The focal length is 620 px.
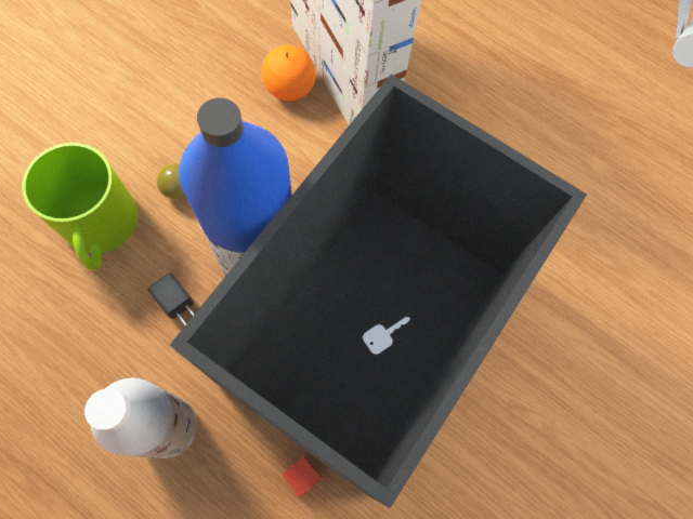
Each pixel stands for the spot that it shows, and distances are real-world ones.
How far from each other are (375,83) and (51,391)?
0.479 m

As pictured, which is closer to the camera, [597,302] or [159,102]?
[597,302]

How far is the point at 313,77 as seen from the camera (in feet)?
2.496

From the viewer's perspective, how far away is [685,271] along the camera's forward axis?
0.736 metres

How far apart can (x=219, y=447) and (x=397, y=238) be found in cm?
30.6

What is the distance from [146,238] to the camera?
2.378 ft

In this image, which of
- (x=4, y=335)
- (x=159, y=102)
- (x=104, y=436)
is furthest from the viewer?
(x=159, y=102)

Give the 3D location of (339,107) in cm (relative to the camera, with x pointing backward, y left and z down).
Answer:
(-78.8, 0.9, -19.4)

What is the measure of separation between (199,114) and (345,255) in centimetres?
32.8

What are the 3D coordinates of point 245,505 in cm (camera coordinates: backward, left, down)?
(-63.5, 10.3, 25.2)

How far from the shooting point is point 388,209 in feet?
2.444

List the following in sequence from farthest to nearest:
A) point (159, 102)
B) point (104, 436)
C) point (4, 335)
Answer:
point (159, 102), point (4, 335), point (104, 436)

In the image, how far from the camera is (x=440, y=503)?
0.642 m

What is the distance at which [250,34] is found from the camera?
2.701 feet

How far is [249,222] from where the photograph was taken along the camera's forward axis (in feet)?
1.632

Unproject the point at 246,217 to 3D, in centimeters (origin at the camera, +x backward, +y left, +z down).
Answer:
(-48.8, 7.9, -3.3)

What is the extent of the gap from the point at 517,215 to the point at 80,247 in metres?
0.438

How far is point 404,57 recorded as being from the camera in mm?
650

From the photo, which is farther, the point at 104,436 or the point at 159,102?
the point at 159,102

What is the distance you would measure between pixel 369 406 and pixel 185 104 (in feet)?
1.435

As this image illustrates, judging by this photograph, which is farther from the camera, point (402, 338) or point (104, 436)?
point (402, 338)

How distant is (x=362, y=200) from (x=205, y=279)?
202 mm

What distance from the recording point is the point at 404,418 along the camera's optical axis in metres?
0.666
